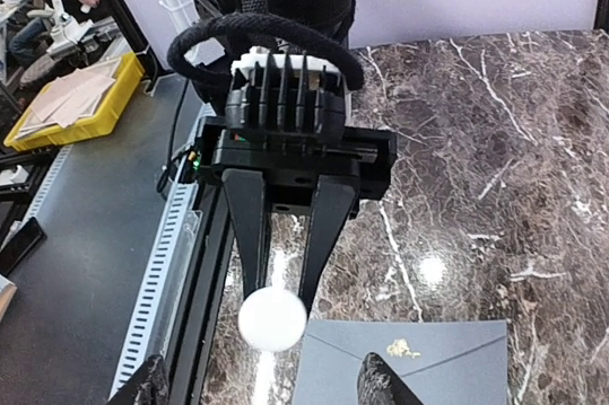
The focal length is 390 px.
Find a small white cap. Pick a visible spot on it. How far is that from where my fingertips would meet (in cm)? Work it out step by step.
Where the fingertips would meet: at (263, 373), depth ~ 9.4 cm
Small white cap: at (273, 316), depth ~ 11.7 cm
Forward = object depth - fingertip depth = 11.7 - 9.4 = 2.3 cm
Right of the fingertips ~ 0.4 cm
Down from the fingertips ~ -0.8 cm
Straight-line distance = sqrt(forward**2 + right**2 + down**2) = sqrt(2.3**2 + 0.4**2 + (-0.8)**2) = 2.5 cm
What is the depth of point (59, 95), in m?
0.837
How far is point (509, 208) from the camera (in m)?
0.406
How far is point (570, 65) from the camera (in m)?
0.501
